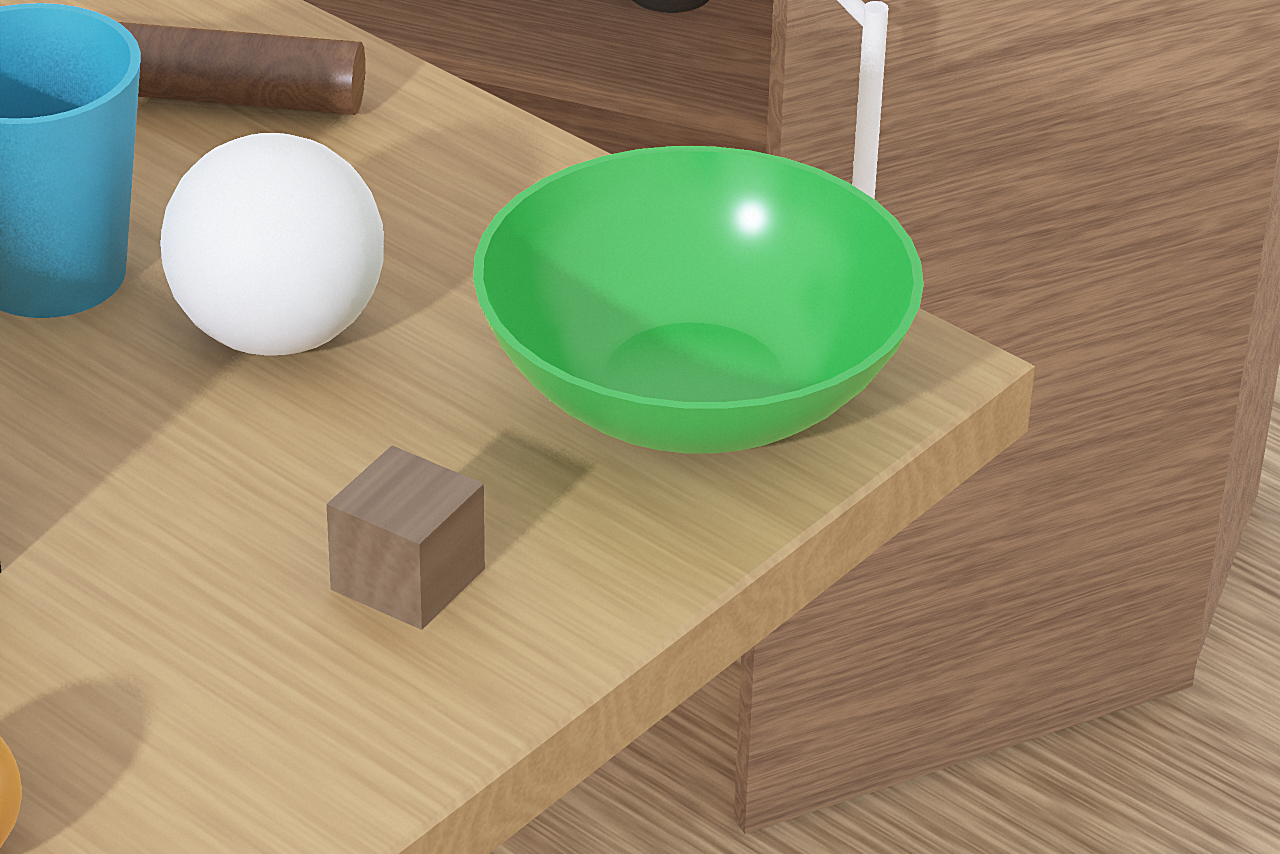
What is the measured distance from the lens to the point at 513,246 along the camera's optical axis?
3.443 ft

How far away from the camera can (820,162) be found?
162.3cm

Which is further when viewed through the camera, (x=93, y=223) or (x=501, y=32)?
(x=501, y=32)

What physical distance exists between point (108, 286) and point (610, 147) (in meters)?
1.093

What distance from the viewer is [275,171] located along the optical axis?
1021 mm

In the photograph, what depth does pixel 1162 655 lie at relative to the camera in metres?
1.960

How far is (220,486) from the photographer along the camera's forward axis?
1.010 meters

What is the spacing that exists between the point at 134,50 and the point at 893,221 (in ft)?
0.784

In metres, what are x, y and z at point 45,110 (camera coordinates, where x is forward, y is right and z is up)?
(1.086, -0.189, 0.101)

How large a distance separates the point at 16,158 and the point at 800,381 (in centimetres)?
24.7

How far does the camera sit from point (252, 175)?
40.16 inches

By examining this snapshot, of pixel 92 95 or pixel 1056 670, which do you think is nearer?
pixel 92 95

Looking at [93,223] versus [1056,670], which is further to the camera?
[1056,670]

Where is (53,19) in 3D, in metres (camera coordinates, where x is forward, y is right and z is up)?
(1.070, -0.184, 0.128)

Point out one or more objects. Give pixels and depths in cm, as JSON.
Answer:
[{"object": "ball", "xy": [272, 244], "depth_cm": 101.4}, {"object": "block", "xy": [406, 536], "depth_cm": 94.4}]

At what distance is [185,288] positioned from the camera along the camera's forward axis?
102.9cm

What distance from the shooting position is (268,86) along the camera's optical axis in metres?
1.154

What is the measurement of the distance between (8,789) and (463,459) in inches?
8.05
